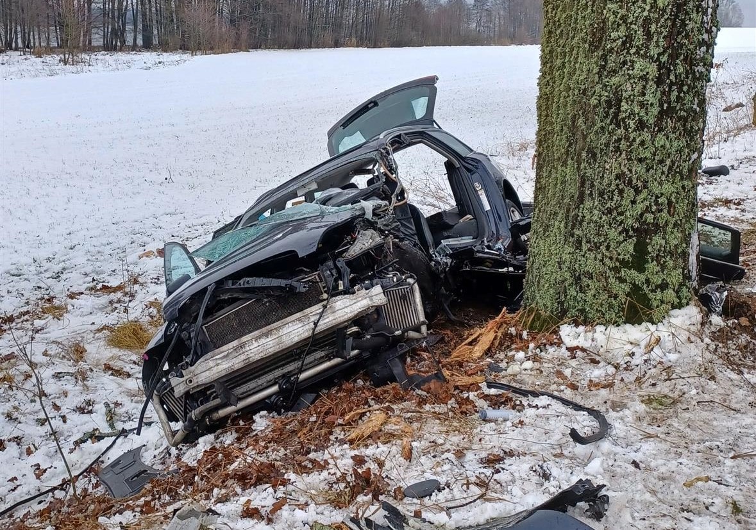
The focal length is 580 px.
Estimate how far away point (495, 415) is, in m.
2.95
